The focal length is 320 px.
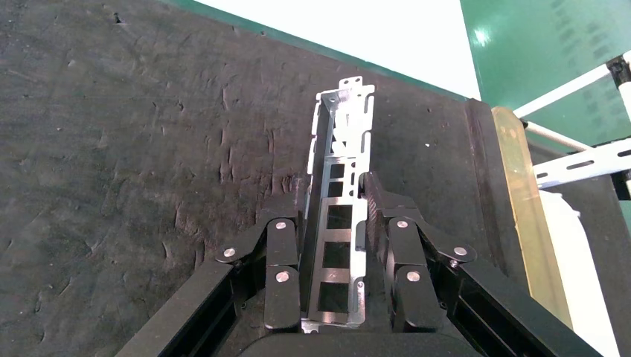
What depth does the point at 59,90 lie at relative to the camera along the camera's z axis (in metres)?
0.146

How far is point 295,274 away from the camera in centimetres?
9.5

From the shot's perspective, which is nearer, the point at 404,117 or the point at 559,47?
the point at 404,117

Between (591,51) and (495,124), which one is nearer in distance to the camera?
(495,124)

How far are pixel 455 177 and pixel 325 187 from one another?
12.3 cm

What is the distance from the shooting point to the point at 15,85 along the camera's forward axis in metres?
0.139

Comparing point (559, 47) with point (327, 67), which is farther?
point (559, 47)

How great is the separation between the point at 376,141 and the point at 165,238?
5.60 inches

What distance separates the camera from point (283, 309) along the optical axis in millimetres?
83

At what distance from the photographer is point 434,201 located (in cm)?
22.4

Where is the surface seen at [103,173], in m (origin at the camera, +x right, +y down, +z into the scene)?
(-0.094, -0.004, 0.142)

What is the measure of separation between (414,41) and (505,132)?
236mm

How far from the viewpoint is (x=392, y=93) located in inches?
9.60

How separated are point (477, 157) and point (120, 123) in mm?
244

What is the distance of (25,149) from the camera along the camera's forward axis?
0.133 meters

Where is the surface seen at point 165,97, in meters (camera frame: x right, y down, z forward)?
(-0.078, -0.044, 0.166)

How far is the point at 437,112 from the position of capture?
25.8 cm

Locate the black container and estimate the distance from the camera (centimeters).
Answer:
(134, 134), 15.4 centimeters
